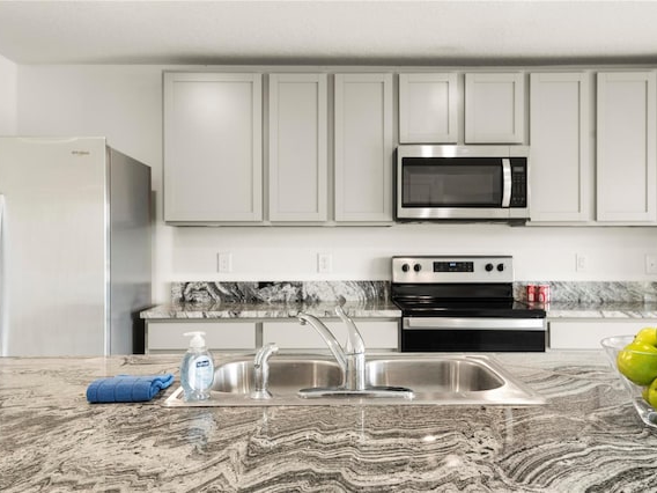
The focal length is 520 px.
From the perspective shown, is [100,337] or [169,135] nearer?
[100,337]

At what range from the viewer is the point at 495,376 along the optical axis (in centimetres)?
138

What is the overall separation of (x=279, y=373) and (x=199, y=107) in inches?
77.8

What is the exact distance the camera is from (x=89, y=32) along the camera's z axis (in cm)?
285

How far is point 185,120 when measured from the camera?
3037 mm

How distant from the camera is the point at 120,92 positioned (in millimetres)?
3373

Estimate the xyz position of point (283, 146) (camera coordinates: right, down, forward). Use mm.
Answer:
(-258, -581, 3042)

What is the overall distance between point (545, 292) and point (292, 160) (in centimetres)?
171

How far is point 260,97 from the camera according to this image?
3042 mm

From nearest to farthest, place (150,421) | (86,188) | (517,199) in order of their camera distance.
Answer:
(150,421) → (86,188) → (517,199)

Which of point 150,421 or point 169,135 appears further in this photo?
point 169,135

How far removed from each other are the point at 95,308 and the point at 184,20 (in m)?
1.50

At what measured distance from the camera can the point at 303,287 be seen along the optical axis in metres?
3.33

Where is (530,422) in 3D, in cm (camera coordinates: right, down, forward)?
(39, 34, 99)

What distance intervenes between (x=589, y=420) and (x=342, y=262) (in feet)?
7.87

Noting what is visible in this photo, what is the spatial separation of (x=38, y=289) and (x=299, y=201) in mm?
1402

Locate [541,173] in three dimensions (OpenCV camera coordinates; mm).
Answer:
(1245, -428, 3030)

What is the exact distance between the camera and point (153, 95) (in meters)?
3.37

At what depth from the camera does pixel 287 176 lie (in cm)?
305

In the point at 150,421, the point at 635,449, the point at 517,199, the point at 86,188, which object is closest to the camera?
the point at 635,449

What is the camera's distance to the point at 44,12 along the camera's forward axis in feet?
8.53

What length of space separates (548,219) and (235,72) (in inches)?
79.3
